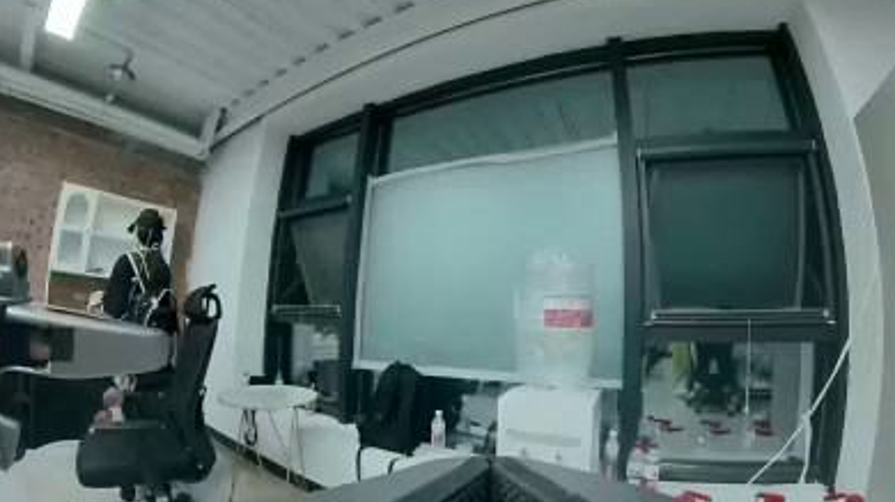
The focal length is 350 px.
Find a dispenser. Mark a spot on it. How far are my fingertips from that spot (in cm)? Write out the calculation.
Where the fingertips would meet: at (470, 449), depth ≈ 10.7 cm
Dispenser: at (549, 420), depth ≈ 100.2 cm
Forward = object depth - fingertip depth = 100.2 - 10.7 = 89.5 cm
Right of the fingertips ≈ 18.0 cm
Down from the fingertips ≈ 35.3 cm
Total distance = √(forward² + right² + down²) = √(89.5² + 18.0² + 35.3²) = 97.9 cm
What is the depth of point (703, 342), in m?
1.342
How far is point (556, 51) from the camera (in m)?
1.760
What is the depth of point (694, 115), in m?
1.533
